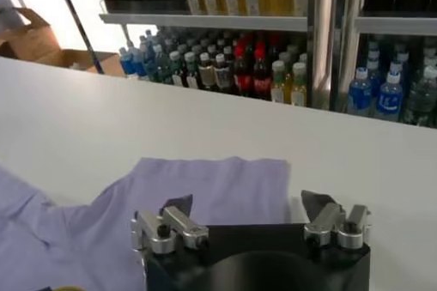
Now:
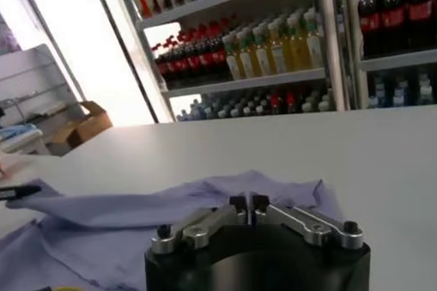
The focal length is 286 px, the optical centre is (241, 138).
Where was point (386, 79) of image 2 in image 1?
[383, 45]
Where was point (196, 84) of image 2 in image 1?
[144, 11]
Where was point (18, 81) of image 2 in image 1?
out of view
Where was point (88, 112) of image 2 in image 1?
[29, 22]
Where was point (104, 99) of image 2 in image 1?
[47, 9]
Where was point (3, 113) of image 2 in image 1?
out of view
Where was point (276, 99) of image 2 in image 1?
[244, 48]
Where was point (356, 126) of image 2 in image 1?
[332, 154]
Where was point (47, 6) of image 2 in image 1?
out of view
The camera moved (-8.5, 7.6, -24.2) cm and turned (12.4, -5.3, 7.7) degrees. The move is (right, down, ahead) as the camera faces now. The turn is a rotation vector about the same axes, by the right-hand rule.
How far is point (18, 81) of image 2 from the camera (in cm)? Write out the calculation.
Match in image 1: out of view, so can't triangulate
Depth by eye ≈ 280.3 cm
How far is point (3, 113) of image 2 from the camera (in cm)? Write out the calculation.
Match in image 1: out of view, so can't triangulate
Depth by eye ≈ 147.1 cm
